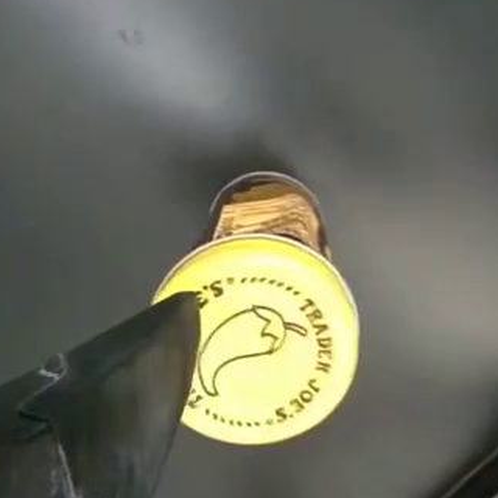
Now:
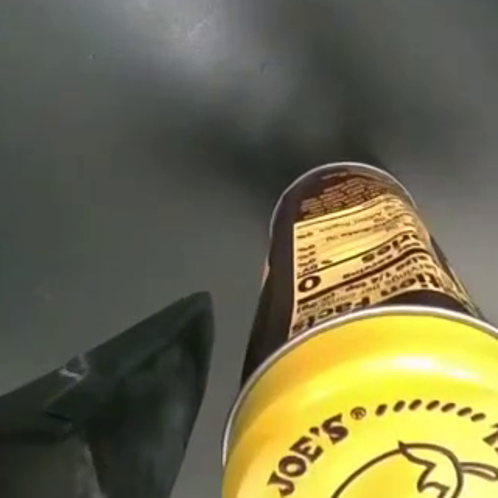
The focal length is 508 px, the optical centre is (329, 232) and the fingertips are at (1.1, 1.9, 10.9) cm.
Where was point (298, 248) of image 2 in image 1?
[223, 218]
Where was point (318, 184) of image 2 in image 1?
[247, 184]
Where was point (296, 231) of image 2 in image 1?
[224, 209]
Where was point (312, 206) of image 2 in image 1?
[239, 197]
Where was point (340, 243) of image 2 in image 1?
[251, 216]
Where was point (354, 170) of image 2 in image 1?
[274, 178]
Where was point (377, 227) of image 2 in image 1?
[279, 210]
